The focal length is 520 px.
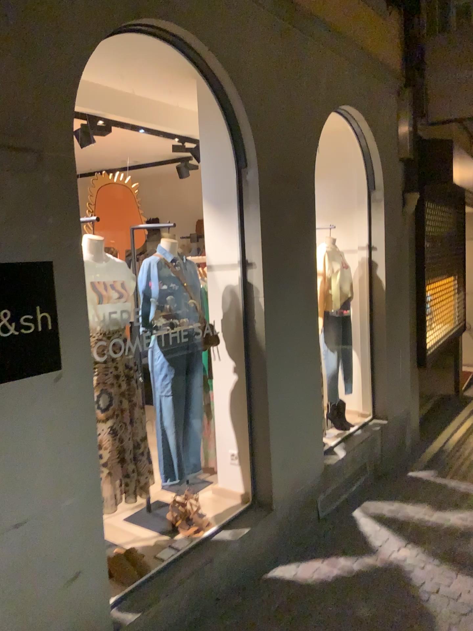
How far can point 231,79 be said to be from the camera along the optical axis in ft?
9.16

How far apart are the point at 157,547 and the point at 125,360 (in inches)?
40.6

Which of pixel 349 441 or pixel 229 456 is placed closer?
pixel 229 456

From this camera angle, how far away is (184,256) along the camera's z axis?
3.03 metres

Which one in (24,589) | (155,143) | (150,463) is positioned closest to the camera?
(24,589)

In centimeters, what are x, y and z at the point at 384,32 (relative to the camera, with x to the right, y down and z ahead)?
(130, -241, 457)

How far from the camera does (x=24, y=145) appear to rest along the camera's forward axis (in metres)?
1.81

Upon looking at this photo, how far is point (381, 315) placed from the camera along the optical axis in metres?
4.71

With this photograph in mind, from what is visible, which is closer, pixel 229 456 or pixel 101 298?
pixel 101 298

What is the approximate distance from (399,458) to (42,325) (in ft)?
12.9

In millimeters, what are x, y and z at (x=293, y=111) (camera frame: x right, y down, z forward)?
(356, -1220, 3242)

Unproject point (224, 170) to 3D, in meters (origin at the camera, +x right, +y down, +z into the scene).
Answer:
(-0.07, -0.82, 3.12)

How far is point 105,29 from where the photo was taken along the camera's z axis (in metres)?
2.12

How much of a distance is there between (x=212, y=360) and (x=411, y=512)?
1.88 meters

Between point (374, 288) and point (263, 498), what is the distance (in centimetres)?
229

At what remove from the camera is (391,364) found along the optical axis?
4773mm

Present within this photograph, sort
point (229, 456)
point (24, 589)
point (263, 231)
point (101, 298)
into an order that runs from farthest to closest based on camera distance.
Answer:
point (229, 456) > point (263, 231) > point (101, 298) > point (24, 589)

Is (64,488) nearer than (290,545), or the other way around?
(64,488)

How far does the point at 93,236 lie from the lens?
2.39 meters

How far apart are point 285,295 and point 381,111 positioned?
231 centimetres

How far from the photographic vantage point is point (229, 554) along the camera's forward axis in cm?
286

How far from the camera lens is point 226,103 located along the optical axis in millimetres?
2844

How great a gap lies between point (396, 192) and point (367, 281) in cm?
86
